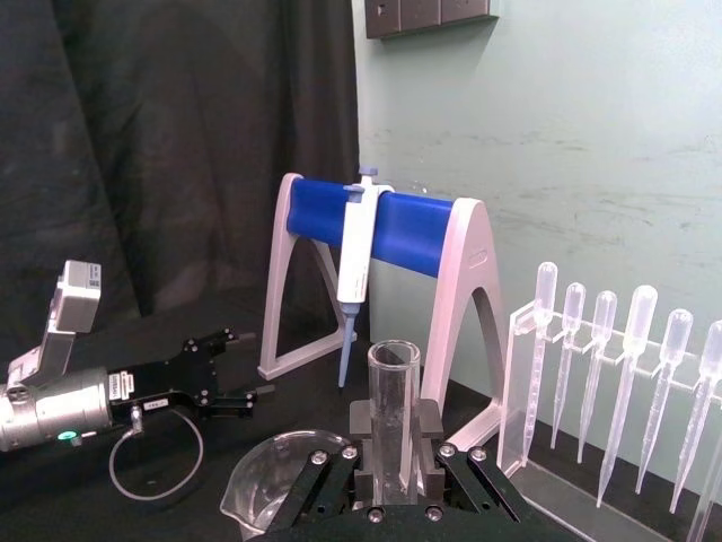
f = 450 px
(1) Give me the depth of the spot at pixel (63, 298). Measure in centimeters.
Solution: 31.6 centimeters
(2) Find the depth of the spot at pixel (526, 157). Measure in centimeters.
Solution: 73.5 centimeters
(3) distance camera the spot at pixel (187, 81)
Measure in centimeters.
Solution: 77.0 centimeters
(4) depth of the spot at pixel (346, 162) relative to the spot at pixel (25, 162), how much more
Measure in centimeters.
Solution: 29.0 centimeters
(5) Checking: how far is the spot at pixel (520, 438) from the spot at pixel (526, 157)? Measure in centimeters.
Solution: 47.6 centimeters
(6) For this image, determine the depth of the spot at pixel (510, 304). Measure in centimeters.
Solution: 84.6 centimeters
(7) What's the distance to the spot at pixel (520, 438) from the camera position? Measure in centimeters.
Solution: 44.2 centimeters
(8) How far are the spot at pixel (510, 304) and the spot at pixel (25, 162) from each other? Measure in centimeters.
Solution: 83.2 centimeters
